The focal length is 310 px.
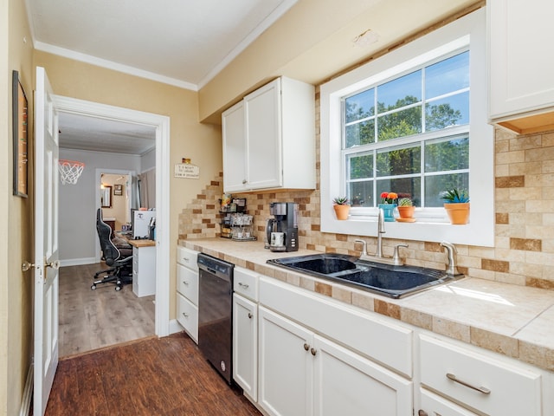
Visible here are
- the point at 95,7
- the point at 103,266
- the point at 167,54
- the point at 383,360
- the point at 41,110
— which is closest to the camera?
the point at 383,360

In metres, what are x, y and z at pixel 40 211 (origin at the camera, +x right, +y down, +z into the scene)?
(-1.23, 0.02, 1.59)

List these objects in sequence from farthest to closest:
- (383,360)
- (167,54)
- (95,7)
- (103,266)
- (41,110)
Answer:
(103,266)
(167,54)
(95,7)
(41,110)
(383,360)

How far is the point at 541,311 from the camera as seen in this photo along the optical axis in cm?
95

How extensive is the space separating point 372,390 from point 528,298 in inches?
25.2

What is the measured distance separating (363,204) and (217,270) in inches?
43.1

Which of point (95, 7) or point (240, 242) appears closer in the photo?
point (95, 7)

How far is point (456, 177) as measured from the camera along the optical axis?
1.59m

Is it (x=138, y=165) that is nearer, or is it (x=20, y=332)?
(x=20, y=332)

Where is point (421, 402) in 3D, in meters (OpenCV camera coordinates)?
(0.45, 0.61, 0.96)

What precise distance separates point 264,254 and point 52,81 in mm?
2137

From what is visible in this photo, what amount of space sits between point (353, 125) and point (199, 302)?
176 cm

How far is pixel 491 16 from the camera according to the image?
1.06 metres

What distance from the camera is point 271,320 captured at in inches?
63.9

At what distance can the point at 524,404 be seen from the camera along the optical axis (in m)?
0.75

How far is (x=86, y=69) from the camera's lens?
255cm

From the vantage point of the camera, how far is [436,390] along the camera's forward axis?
925 millimetres

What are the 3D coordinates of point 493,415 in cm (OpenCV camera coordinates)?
(57, 54, 80)

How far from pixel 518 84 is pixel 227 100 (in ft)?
6.84

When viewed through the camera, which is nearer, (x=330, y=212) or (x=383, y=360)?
(x=383, y=360)

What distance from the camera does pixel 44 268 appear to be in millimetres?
1669

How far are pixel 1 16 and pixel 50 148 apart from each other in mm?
887

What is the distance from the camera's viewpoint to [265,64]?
6.95 feet
